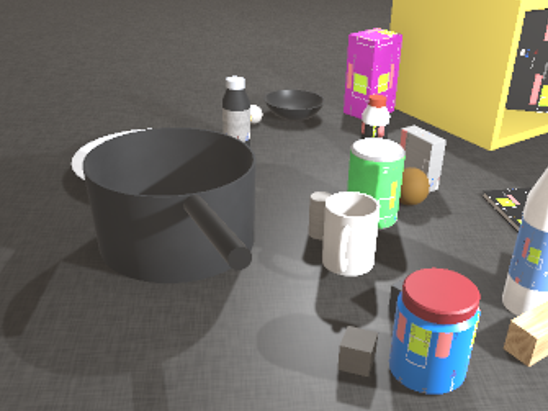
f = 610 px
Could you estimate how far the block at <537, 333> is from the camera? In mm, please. about 585 millimeters
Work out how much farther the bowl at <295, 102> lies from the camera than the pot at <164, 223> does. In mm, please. about 569 millimeters
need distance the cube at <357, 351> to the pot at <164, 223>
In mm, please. about 257 millimeters
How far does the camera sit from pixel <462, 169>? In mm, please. about 1019 millimeters
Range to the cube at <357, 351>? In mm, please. about 577 millimeters
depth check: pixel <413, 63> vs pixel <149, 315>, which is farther pixel <413, 63>
